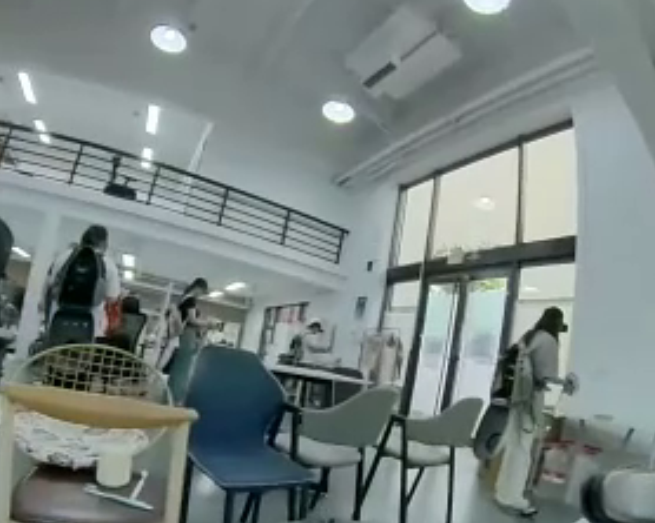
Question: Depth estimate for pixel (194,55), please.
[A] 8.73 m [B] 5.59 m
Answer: [B]

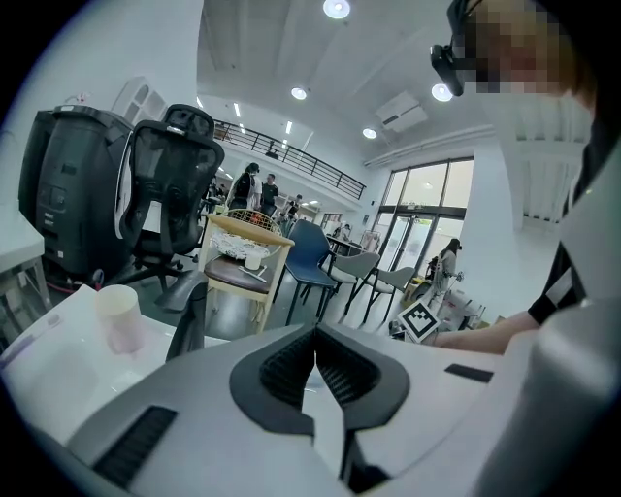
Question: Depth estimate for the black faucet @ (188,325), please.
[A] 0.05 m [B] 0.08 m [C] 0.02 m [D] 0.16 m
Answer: [D]

